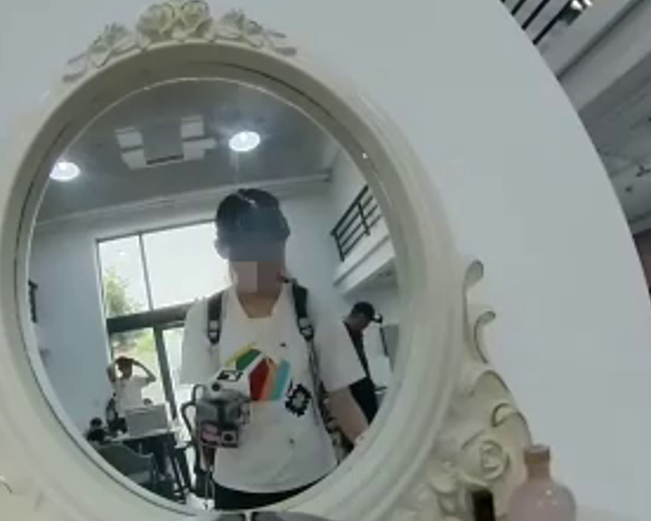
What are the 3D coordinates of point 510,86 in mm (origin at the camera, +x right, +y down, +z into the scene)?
(377, -355, 695)

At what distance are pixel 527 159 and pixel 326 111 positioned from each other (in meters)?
0.37

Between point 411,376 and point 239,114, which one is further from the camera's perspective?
point 239,114

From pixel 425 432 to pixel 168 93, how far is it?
0.53 meters

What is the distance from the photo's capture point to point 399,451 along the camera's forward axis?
0.33 meters

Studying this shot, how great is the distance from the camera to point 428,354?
0.38 metres

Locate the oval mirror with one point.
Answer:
[192,293]

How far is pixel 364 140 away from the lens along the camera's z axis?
1.513 feet

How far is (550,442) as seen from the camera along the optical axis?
1.363 feet

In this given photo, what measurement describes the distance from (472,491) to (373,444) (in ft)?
0.41

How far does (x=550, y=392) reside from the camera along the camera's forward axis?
0.44 meters

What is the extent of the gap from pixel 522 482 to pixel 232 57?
0.62 meters

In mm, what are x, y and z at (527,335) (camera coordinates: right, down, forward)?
(269, 89, 451)

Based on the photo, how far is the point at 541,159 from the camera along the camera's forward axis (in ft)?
2.07

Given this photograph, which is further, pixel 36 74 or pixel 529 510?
pixel 36 74

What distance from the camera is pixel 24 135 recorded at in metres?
0.32

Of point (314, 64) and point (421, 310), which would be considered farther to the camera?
point (314, 64)

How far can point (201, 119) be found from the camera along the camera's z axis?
456 mm
